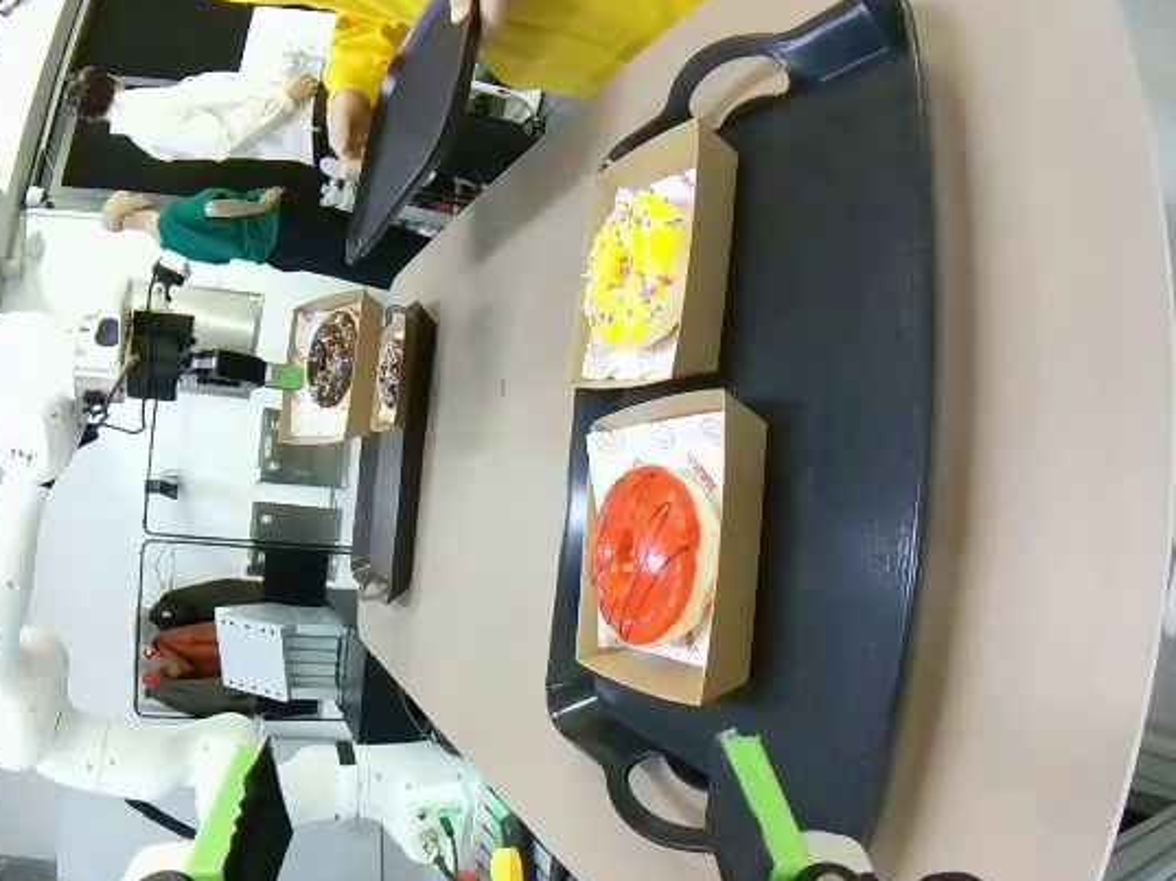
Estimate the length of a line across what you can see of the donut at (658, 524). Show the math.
Physical span ≈ 9.1 cm
Opposite edges: (647, 646), (661, 467)
Apparent span = √((661 - 647)² + (646 - 467)²) = 180 px
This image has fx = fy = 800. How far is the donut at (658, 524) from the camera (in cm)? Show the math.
Depth = focal length · physical span / apparent span = 800 · 9.1 / 180 = 40.4 cm
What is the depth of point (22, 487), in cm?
76.1
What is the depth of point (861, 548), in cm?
30.1
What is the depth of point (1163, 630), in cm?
17.6
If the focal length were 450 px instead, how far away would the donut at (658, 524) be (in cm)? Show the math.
Depth = focal length · physical span / apparent span = 450 · 9.1 / 180 = 22.8 cm
